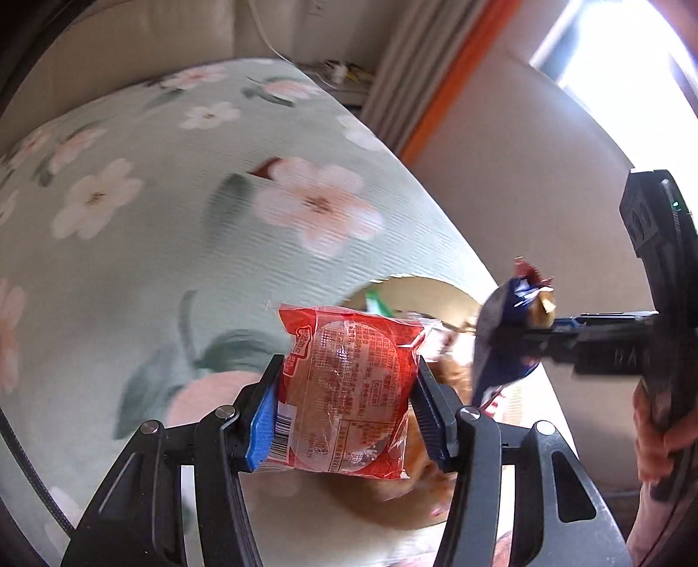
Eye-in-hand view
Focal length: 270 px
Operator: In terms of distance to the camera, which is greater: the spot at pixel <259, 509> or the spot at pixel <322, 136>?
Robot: spot at pixel <322, 136>
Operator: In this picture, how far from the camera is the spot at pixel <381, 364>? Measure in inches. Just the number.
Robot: 3.9
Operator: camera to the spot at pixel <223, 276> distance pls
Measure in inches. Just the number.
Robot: 11.8
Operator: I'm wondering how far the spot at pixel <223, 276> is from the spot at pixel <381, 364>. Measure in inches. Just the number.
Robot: 10.3
